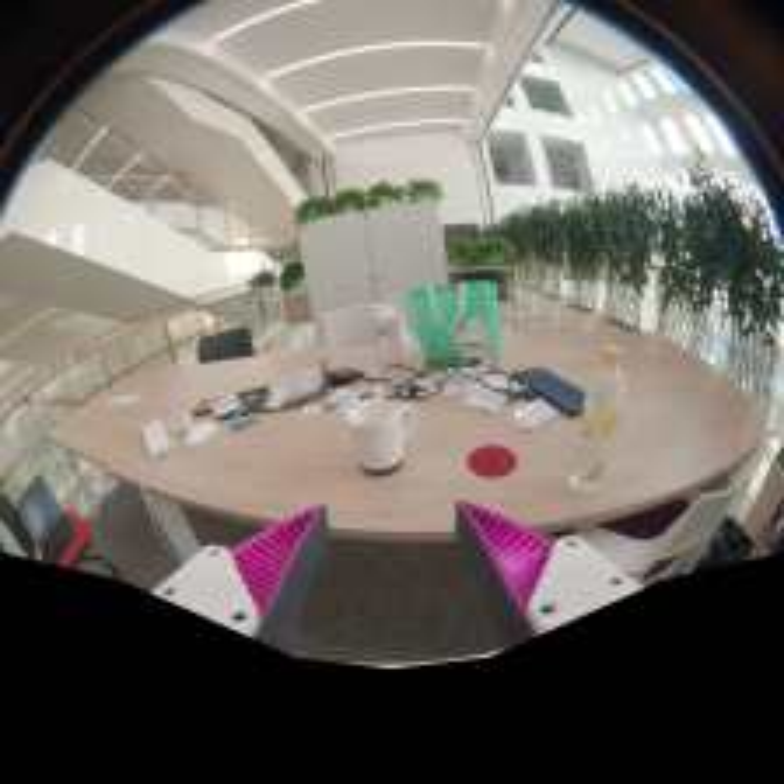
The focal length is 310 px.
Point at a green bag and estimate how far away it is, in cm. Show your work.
Location: (453, 327)
Opposite edges: (416, 329), (500, 320)
Apparent size = √((500 - 416)² + (329 - 320)²) = 84 px
True size ≈ 26.1 cm
Depth = focal length · true size / apparent size = 310 · 26.1 / 84 = 96.3 cm
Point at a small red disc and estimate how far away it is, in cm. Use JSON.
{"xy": [491, 460], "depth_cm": 49.7}
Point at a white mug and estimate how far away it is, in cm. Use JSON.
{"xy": [376, 435], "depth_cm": 46.7}
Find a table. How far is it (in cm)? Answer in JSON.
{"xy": [211, 484], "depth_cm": 51.6}
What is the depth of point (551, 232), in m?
3.479
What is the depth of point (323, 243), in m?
3.048
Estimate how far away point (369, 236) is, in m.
2.980
